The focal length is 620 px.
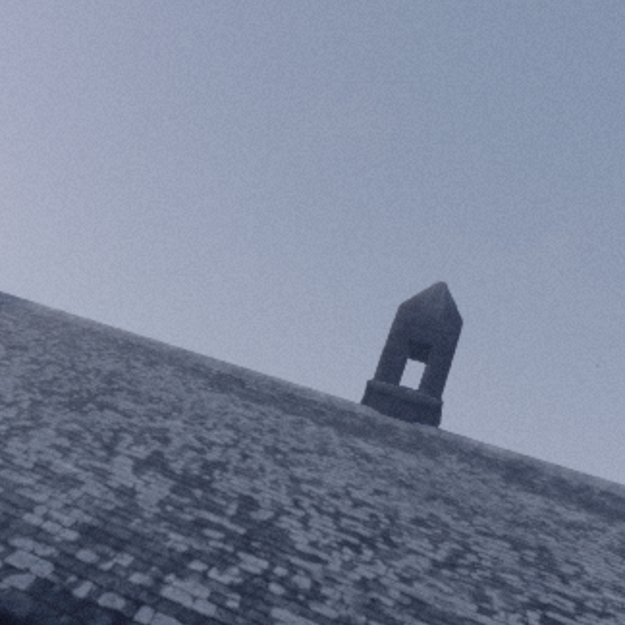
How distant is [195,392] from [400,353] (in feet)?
17.1

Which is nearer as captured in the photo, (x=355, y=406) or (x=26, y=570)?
(x=26, y=570)

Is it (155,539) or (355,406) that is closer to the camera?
(155,539)

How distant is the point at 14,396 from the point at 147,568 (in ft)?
18.9

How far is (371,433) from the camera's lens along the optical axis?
47.0ft

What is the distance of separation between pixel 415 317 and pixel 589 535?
21.2 ft

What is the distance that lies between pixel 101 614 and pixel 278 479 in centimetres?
453

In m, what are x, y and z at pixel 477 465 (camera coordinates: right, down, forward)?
(3.60, 3.49, 13.76)

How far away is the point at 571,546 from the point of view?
11388 millimetres

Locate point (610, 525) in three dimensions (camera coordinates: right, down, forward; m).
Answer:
(5.85, 4.31, 12.41)

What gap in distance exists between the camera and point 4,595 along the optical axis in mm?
7480

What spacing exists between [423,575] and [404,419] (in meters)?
5.33

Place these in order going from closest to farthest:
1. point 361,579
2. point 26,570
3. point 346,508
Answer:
point 26,570 → point 361,579 → point 346,508

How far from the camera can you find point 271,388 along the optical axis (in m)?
15.3

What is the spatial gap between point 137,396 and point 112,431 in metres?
1.76

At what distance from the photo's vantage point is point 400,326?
1607cm

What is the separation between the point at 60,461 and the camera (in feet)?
34.2

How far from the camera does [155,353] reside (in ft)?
52.6

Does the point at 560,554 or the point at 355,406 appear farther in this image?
the point at 355,406

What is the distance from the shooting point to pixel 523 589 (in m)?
9.88

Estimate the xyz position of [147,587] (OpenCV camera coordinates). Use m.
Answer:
(-2.29, 3.84, 8.12)

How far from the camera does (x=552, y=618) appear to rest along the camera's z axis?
9.33 meters

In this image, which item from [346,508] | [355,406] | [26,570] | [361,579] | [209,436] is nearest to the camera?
[26,570]
